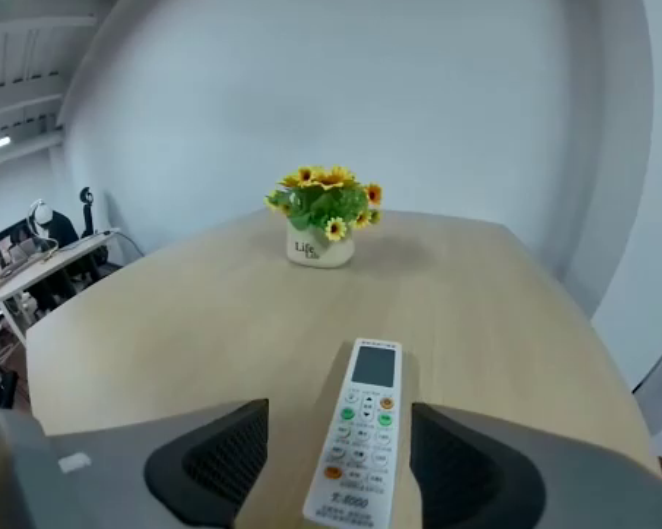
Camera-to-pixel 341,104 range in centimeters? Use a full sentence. The depth of pixel 341,104 is 71.1cm.
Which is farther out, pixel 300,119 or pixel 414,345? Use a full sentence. Of pixel 300,119 and pixel 414,345, the one with the larger depth is pixel 300,119.
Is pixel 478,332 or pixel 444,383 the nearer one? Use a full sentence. Between pixel 478,332 and pixel 444,383, the lens is nearest to pixel 444,383.
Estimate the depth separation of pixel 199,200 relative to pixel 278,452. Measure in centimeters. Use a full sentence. Taking pixel 278,452 as the reference, pixel 199,200 is farther away by 104.9cm.
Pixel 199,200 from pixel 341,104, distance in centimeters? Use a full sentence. Pixel 341,104 lies at a distance from pixel 199,200 of about 91.2cm.
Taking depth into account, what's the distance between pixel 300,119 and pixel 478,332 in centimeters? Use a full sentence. The 3D distance between pixel 300,119 and pixel 478,332 comes to 90.0cm.
